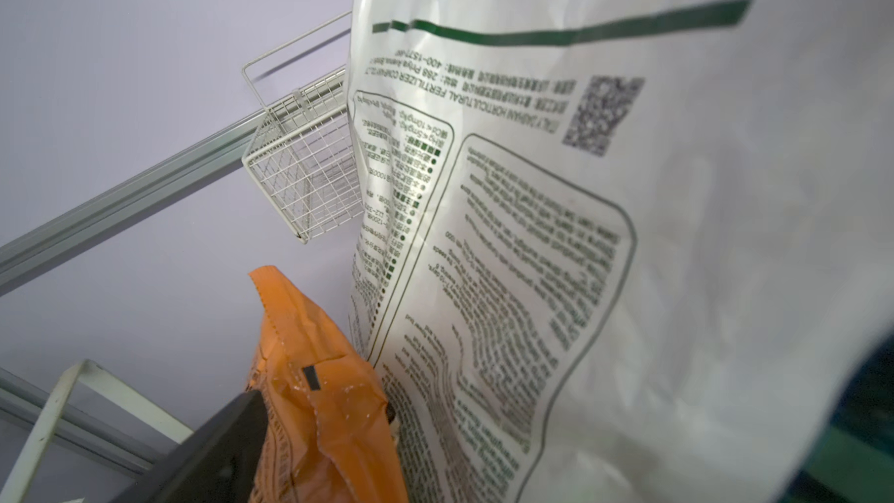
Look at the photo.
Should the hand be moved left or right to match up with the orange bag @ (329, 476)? Left
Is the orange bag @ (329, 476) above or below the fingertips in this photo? Below
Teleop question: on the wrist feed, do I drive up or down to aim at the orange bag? Down
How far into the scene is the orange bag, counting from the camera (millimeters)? ~105 mm
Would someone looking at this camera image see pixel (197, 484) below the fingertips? Yes
